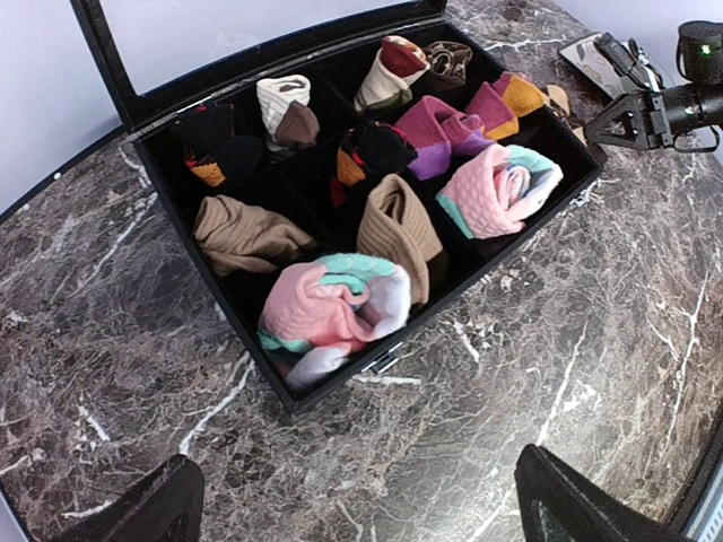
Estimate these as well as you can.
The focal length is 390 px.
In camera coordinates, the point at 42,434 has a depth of 24.0cm.
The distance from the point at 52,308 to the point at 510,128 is 46.3cm.
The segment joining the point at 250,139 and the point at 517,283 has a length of 26.5cm.
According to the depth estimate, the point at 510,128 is 33.6cm from the camera.
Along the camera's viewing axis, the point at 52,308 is 28.0cm out.
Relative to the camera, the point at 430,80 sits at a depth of 33.4cm.
